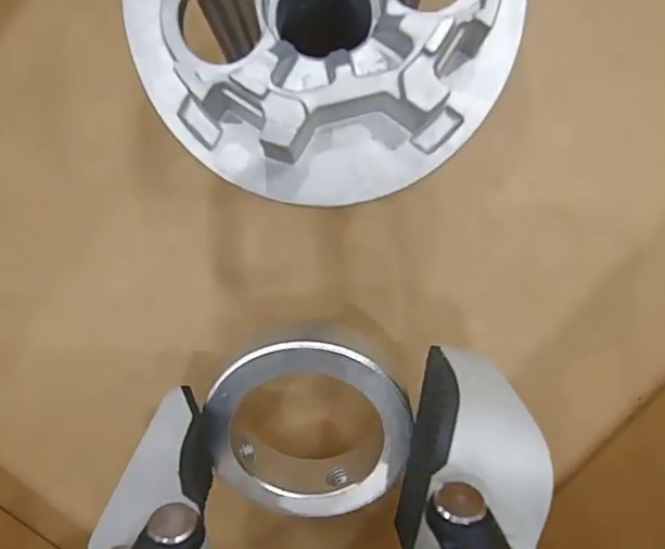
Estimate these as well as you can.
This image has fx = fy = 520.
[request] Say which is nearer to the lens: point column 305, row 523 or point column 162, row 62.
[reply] point column 162, row 62
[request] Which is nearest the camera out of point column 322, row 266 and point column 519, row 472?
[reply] point column 519, row 472
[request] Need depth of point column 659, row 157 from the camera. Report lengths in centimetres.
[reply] 14.5cm
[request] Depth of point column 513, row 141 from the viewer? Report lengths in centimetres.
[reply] 14.6cm
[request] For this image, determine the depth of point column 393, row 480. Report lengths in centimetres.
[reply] 11.8cm
